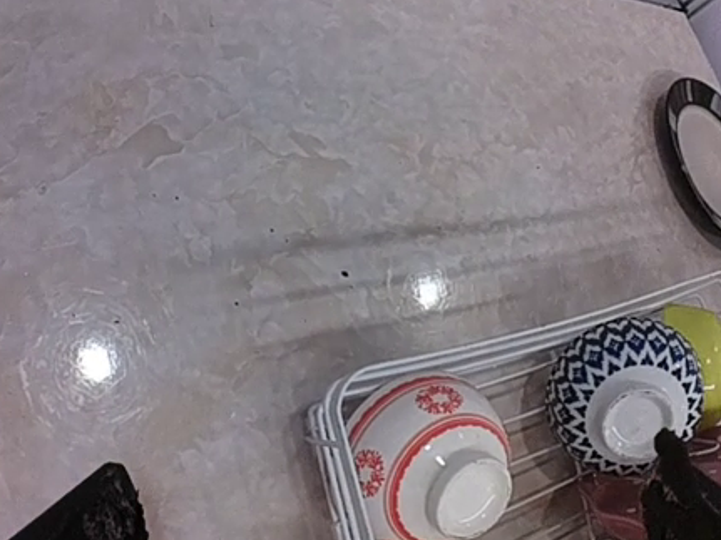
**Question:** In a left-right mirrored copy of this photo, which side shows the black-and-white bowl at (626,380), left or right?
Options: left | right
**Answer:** left

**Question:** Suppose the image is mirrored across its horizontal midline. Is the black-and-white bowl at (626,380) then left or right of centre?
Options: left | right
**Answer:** right

